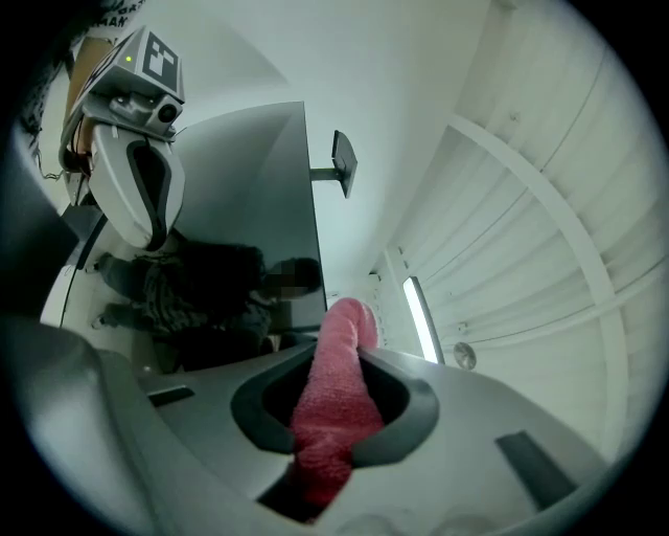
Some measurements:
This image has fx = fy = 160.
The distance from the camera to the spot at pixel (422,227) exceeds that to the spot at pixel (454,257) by 0.38 m.
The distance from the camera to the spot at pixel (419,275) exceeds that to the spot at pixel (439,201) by 0.44 m.
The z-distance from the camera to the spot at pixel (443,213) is 1.24 m.
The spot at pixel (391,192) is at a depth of 1.33 m.
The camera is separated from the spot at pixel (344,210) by 1.49 m.
